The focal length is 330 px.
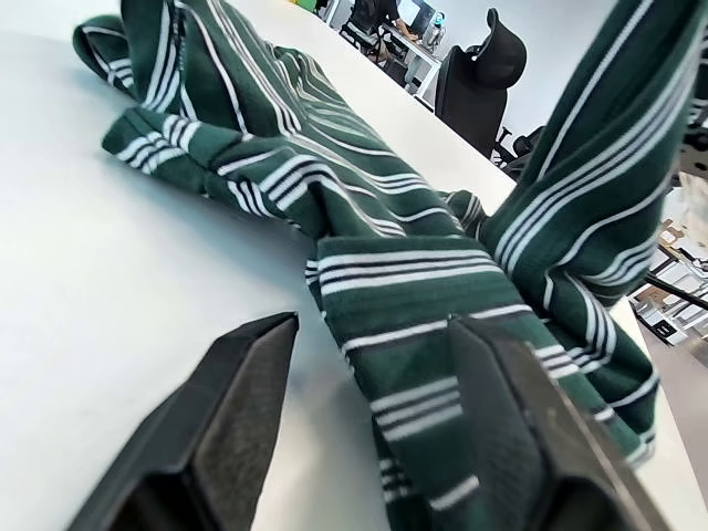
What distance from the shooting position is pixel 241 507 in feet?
0.20

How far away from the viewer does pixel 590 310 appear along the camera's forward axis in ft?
0.49

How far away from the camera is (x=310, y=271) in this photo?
5.00 inches

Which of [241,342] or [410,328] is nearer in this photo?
[241,342]

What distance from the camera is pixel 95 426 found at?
81mm

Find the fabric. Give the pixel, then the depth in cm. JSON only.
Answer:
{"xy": [422, 300], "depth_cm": 11.7}

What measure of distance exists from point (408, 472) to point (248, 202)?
0.361 feet

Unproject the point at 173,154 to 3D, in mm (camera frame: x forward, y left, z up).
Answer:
(134, 75, 53)

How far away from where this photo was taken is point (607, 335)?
145 millimetres

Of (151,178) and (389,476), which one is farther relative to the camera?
(151,178)

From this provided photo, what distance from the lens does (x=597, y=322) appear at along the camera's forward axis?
0.15m

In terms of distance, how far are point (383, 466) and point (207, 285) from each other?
0.282ft

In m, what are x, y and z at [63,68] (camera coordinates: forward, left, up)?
(0.157, 0.142, 0.105)

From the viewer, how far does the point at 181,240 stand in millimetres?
129

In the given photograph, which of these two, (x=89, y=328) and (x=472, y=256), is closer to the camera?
(x=89, y=328)

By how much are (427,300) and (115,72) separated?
18.3 cm

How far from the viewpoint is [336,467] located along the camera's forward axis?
100 millimetres

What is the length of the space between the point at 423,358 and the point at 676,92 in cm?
13.3
